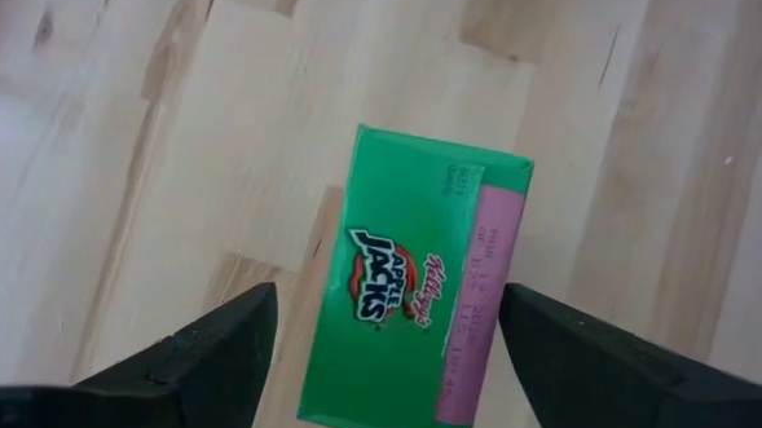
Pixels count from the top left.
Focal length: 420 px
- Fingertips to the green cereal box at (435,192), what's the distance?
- 3.2 centimeters.
